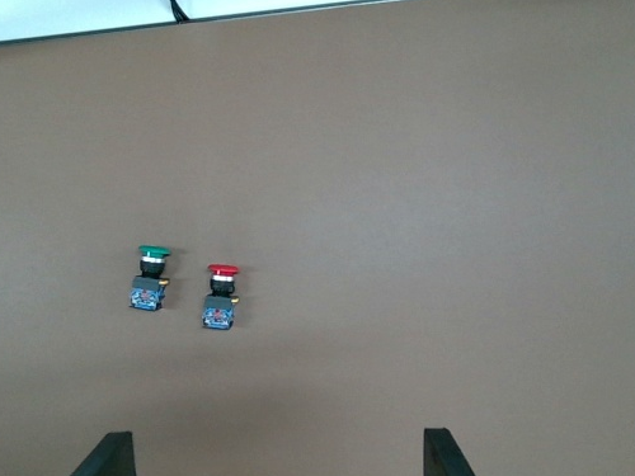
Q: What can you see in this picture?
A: Two small push-button switches, one with a green cap and one with a red cap, lie on a plain brownish surface, with the dark tips of a gripper at the bottom edge.
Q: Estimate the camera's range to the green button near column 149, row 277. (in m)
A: Somewhere near 0.611 m.
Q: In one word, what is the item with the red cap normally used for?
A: Switching
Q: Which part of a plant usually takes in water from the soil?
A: The roots
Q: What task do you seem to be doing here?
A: Probably picking up push buttons
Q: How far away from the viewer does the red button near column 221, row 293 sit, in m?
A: Maybe 0.609 m.
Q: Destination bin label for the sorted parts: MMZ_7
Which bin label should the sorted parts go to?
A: MMZ_7
